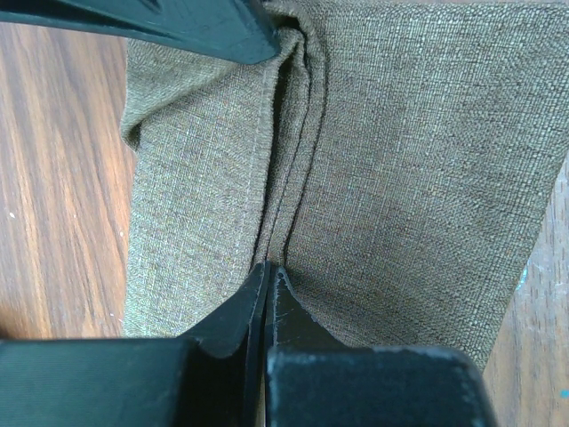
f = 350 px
[INFO] range to the cloth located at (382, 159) from gripper tips: 2.6 in
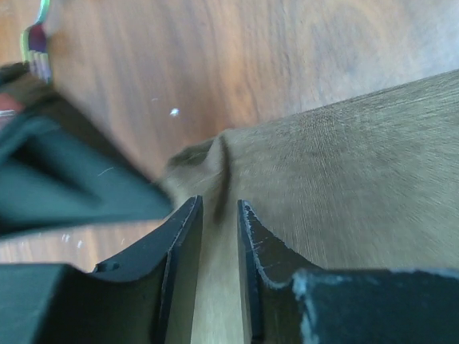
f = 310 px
[INFO] range to the fork from gripper tips: 9.5 in
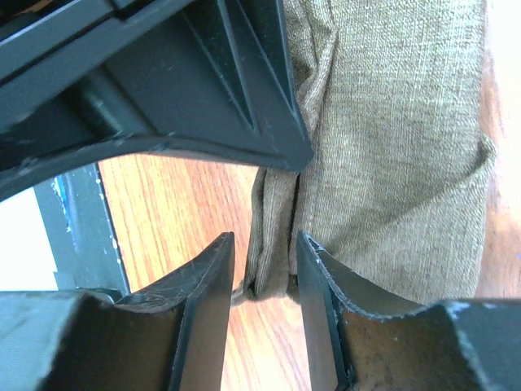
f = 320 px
[INFO] range to the cloth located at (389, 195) from gripper tips: 2.3 in
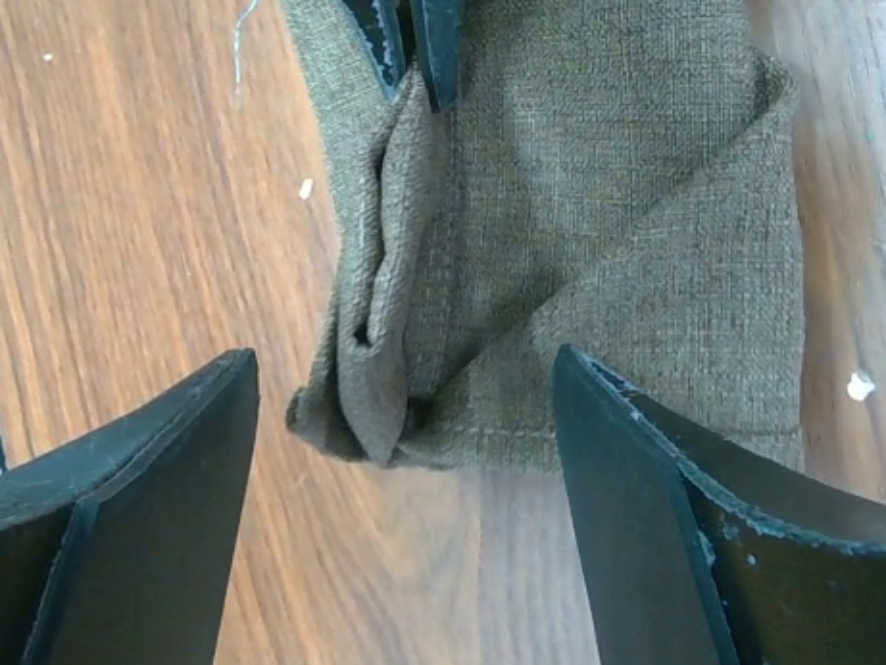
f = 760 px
[INFO] range to the cloth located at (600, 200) from gripper tips: 2.2 in
